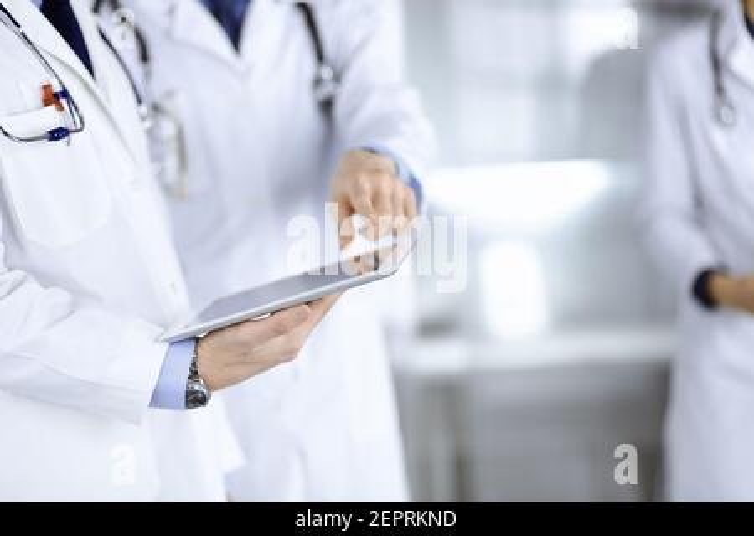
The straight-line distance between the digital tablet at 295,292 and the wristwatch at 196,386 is 0.4 feet.
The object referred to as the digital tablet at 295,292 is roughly 0.8 feet long.
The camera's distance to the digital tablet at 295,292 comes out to 4.1 feet.
